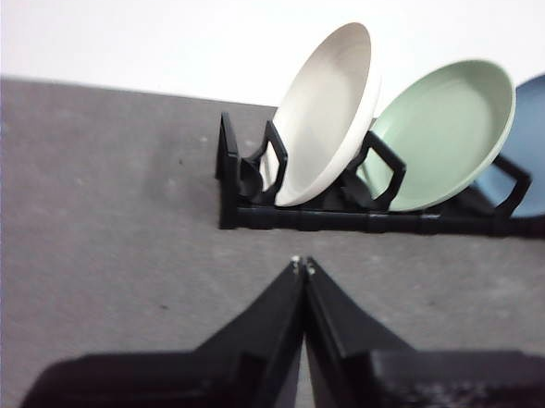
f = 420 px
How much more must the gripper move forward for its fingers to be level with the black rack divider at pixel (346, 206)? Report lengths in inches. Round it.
13 inches or so.
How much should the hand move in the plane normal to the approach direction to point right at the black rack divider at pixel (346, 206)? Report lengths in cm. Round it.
Shift 5 centimetres to the right and 12 centimetres down.
